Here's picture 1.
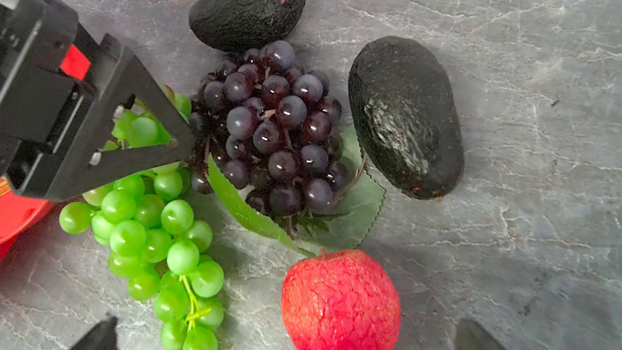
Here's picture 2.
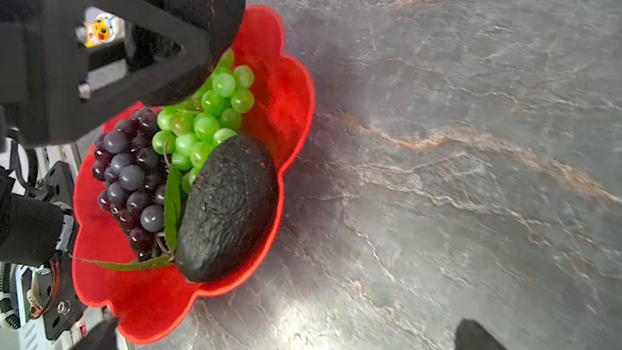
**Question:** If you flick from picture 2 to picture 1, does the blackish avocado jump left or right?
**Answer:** Right

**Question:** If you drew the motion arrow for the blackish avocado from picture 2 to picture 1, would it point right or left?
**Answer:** Right

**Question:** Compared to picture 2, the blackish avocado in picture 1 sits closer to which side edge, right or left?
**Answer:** Right

